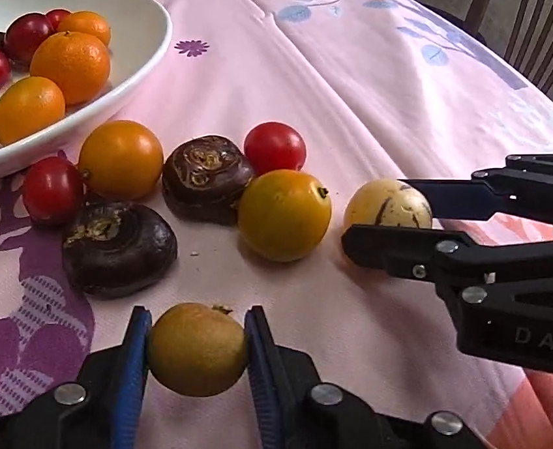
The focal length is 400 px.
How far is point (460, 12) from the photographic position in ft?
4.186

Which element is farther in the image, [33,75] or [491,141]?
[491,141]

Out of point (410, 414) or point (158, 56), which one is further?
point (158, 56)

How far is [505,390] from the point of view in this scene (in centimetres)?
14.7

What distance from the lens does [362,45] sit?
307 mm

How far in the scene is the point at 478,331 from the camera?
0.313 feet

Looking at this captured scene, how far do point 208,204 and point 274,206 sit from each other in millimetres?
31

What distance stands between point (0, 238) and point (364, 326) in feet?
0.540

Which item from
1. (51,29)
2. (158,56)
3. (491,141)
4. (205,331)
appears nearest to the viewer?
(205,331)

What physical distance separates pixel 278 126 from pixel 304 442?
15.2 cm

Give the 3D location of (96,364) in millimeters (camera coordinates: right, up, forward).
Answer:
(-41, -33, 82)

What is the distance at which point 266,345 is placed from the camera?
0.096 metres

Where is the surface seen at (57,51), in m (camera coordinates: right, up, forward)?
(-0.112, 0.094, 0.175)

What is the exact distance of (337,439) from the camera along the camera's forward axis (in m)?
0.065

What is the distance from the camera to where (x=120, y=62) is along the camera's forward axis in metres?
0.238

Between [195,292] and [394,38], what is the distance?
11.18 inches

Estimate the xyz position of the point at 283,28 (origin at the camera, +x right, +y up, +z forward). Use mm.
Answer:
(11, 164, 312)

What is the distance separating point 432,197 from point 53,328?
0.173 metres

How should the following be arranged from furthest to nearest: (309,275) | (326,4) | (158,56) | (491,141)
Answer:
(326,4), (491,141), (158,56), (309,275)

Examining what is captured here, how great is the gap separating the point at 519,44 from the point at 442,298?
2.747 ft

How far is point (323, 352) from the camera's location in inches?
5.87

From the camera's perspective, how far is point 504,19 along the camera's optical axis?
115.3cm

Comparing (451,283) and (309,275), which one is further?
(309,275)
